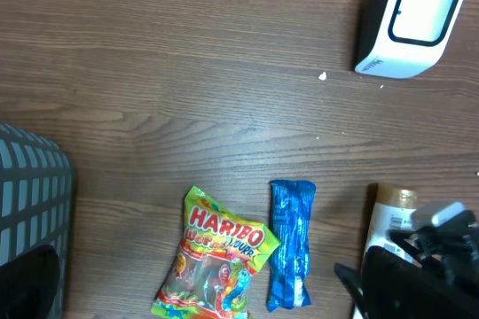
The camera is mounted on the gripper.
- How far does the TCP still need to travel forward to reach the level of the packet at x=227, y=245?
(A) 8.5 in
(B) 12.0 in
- (A) 8.5 in
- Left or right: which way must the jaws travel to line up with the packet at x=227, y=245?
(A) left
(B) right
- (B) right
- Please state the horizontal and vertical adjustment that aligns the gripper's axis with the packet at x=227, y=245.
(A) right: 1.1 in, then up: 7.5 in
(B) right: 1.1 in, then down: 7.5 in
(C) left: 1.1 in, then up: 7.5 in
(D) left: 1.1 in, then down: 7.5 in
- (B) right: 1.1 in, then down: 7.5 in
